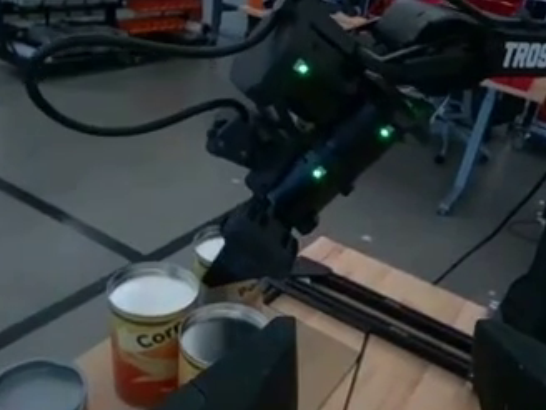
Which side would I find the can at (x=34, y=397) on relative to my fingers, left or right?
left
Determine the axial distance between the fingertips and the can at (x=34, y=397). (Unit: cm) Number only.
21.3
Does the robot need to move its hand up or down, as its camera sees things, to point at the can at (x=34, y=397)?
down
